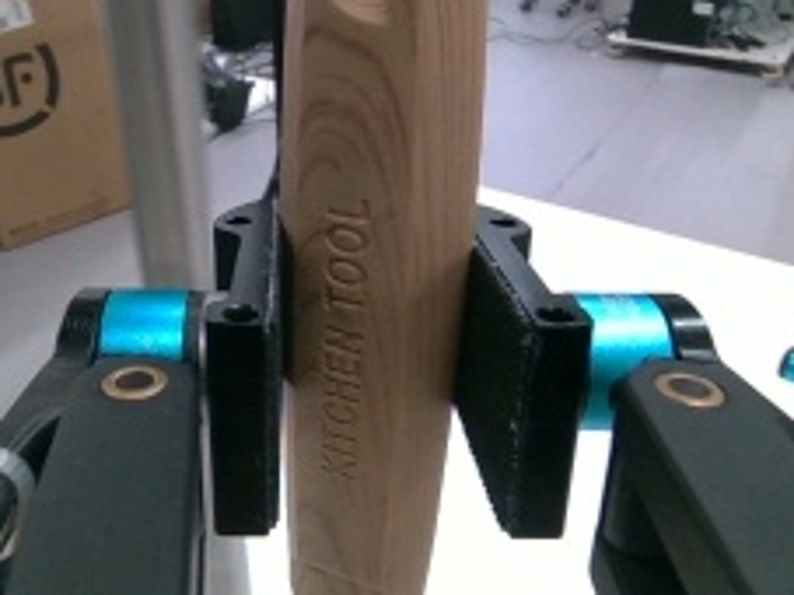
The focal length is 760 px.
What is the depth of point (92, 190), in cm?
203.5
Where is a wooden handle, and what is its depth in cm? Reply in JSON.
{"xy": [386, 33], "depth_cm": 8.2}
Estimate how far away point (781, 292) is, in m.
0.634
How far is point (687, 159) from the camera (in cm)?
233.8
